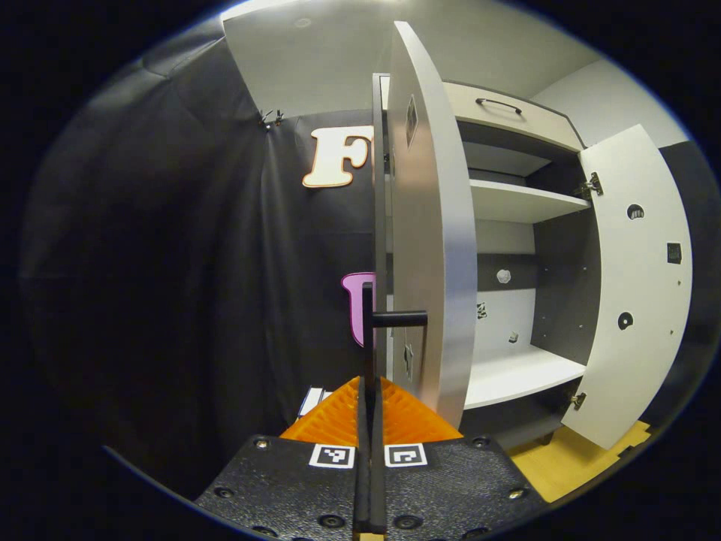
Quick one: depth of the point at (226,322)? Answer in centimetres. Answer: About 56.2 centimetres.
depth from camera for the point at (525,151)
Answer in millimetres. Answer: About 401 millimetres.
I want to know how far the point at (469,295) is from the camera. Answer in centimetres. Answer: About 9.6 centimetres.
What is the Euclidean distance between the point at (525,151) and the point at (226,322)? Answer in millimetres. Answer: About 903 millimetres.
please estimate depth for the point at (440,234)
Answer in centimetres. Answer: About 10.2 centimetres.
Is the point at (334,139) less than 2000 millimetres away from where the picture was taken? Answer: Yes.
